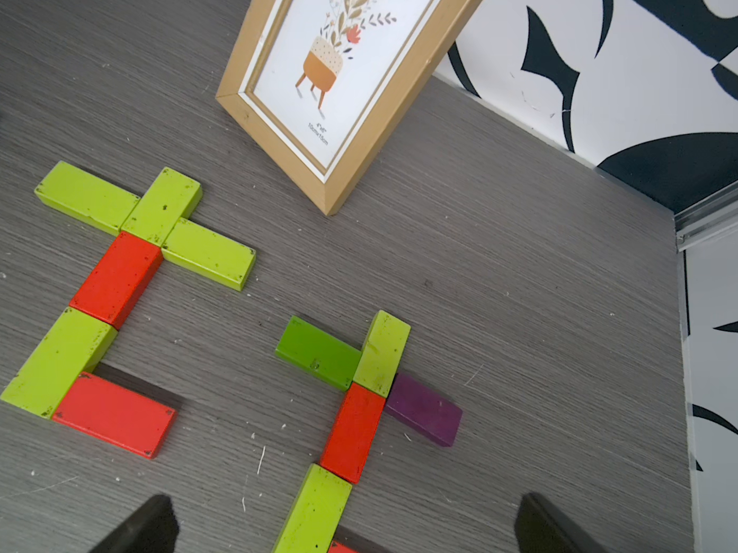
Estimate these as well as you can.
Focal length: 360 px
Please, the length of the purple block seen at (415, 405)?
a: 3.4 centimeters
b: 5.9 centimeters
c: 2.0 centimeters
d: 10.2 centimeters
Answer:
b: 5.9 centimeters
Before I do anything, I need to know how wide the purple block seen at (415, 405) is.
a: 6.3 centimeters
b: 3.1 centimeters
Answer:
b: 3.1 centimeters
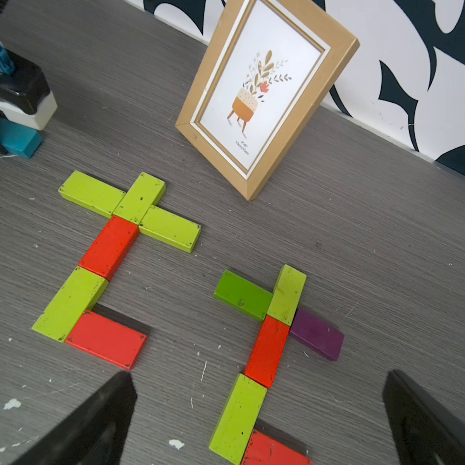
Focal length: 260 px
Please, the length of the red block seen at (103, 338)?
a: 6.1 centimeters
b: 10.4 centimeters
c: 3.5 centimeters
Answer:
a: 6.1 centimeters
Before I do anything, I need to know how wide the lime green rectangular block seen at (93, 194) is.
a: 5.4 centimeters
b: 2.0 centimeters
c: 3.2 centimeters
Answer:
c: 3.2 centimeters
